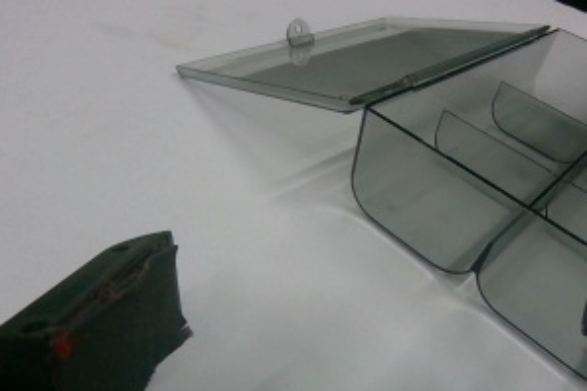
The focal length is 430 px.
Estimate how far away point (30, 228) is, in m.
0.146
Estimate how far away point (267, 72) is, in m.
0.246
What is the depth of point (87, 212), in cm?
15.5
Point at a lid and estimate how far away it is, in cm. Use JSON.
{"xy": [335, 70], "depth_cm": 26.3}
